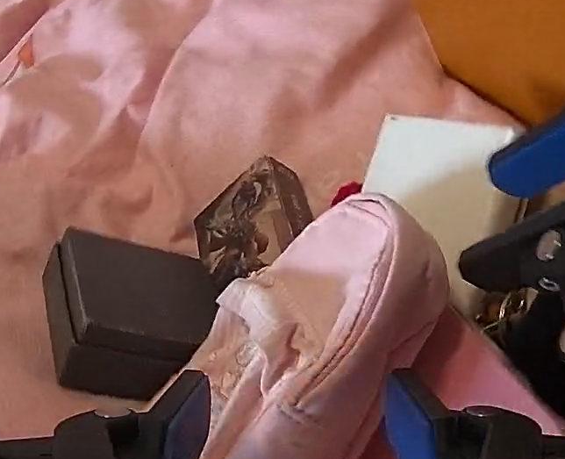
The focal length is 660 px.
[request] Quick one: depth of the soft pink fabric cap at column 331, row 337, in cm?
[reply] 17.3 centimetres.
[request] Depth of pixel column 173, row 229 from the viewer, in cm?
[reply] Close to 35.7 centimetres.
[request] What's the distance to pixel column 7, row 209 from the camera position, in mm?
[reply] Maybe 334 millimetres.
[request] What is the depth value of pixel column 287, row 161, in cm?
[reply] It's about 34.9 centimetres away.
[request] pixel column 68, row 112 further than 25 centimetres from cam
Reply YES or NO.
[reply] YES
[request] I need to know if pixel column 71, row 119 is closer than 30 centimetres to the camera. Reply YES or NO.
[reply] NO
